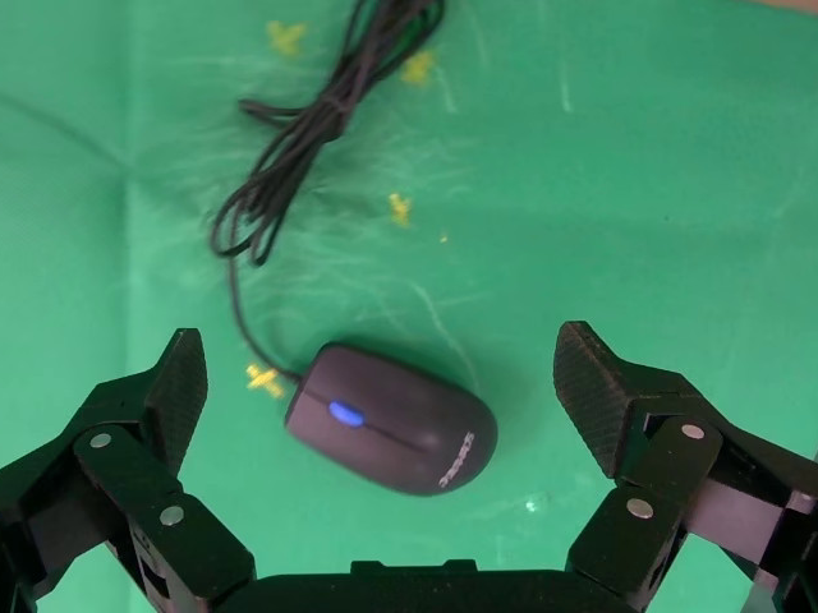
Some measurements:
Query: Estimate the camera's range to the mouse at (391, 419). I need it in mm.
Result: 265
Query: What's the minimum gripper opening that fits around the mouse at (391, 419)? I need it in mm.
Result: 61
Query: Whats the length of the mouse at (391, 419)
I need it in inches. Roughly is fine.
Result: 4
